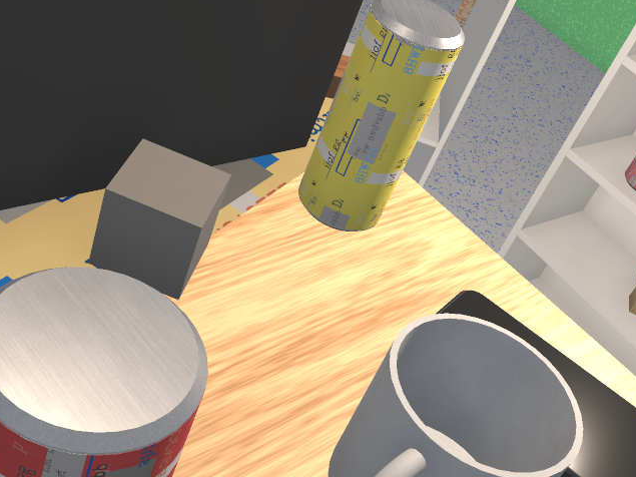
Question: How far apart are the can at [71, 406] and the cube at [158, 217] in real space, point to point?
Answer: The can at [71, 406] and the cube at [158, 217] sit about 18.3 centimetres from each other.

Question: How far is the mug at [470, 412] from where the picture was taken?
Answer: The depth of the mug at [470, 412] is 43.1 centimetres.

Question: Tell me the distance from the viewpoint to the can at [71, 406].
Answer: The range from the camera to the can at [71, 406] is 25.8 centimetres.

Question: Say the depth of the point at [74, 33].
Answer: The picture puts the point at [74, 33] at a depth of 42.0 centimetres.

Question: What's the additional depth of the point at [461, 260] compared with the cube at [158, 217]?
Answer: With the cube at [158, 217] set to zero depth, the point at [461, 260] sits at 13.2 centimetres.

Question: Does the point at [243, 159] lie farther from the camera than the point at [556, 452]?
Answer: Yes.

